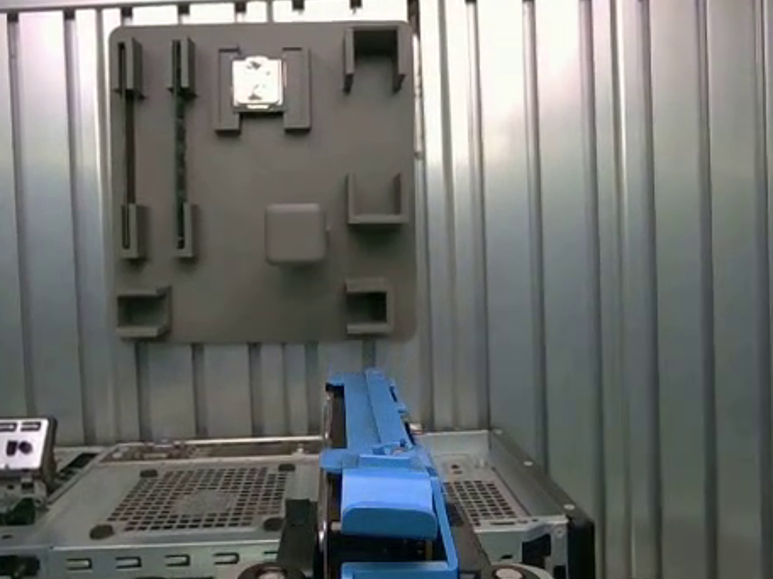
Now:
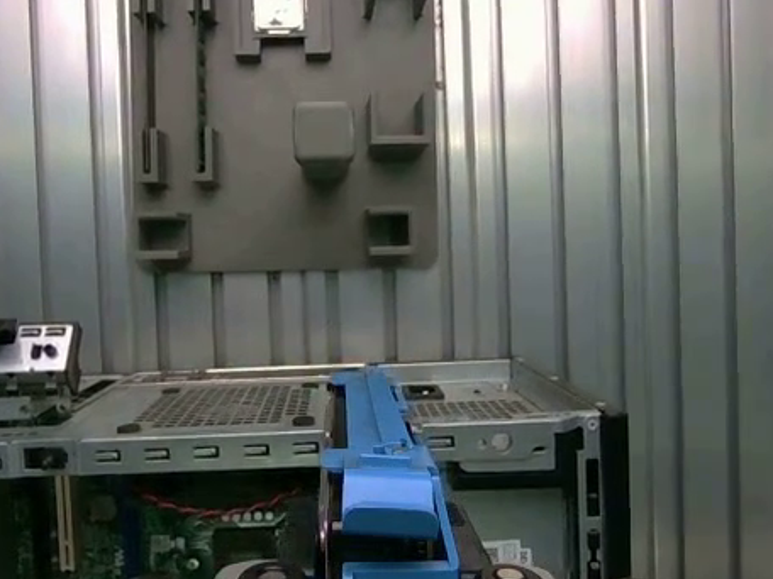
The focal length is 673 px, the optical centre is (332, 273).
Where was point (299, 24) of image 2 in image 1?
[278, 99]
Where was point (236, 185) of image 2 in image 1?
[216, 259]
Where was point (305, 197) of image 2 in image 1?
[285, 272]
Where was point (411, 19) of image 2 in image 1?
[389, 91]
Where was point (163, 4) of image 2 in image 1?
[143, 77]
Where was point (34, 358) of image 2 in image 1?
[9, 454]
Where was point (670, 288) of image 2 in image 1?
[649, 358]
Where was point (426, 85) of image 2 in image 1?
[404, 160]
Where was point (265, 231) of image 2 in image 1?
[245, 302]
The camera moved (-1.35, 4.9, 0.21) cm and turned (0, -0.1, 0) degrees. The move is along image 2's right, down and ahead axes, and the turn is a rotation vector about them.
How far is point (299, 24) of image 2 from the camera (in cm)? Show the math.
Match in image 1: (278, 99)
Lens distortion: small
Corrected for the turn = (278, 99) rotated by (0, 0.1, 0) degrees = (279, 99)
Shift in y = 99 − 24 = 75 px
Pixels from centre = 99 − 273 = -174 px
Depth = (focal length × move down − pixels from centre × move ahead) / shift = (673 × 4.9 − (-174) × 0.21) / 75 = (3297.7 − (-36.54)) / 75 = 3334.24 / 75 = 44.5 cm
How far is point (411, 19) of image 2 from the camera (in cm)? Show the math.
Match in image 1: (389, 91)
Lens distortion: small
Corrected for the turn = (389, 91) rotated by (0, 0.1, 0) degrees = (390, 91)
Shift in y = 91 − 19 = 72 px
Pixels from centre = 91 − 273 = -182 px
Depth = (focal length × move down − pixels from centre × move ahead) / shift = (673 × 4.9 − (-182) × 0.21) / 72 = (3297.7 − (-38.22)) / 72 = 3335.92 / 72 = 46.3 cm
